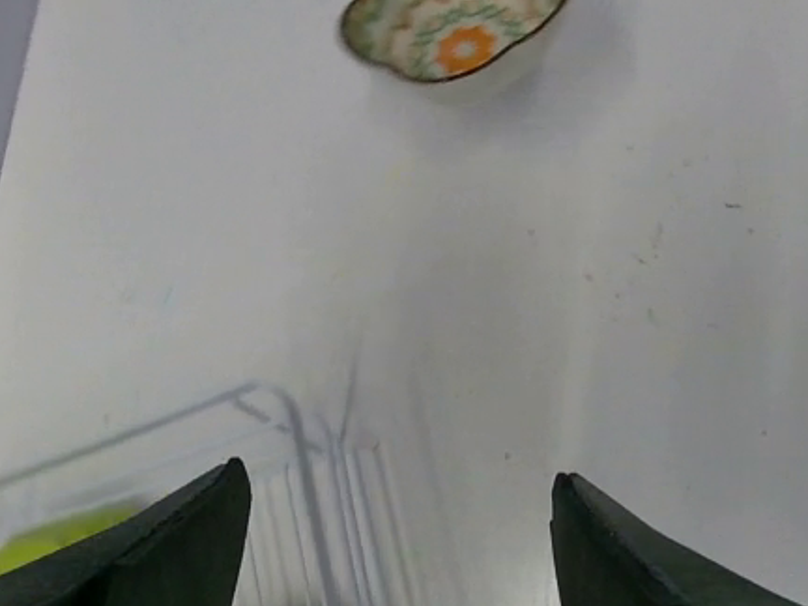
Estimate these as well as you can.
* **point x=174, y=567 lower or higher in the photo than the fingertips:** lower
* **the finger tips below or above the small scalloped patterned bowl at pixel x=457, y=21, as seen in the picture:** below
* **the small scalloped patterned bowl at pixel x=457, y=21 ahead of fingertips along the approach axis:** 269 mm
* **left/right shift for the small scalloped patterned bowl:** right: 16 mm
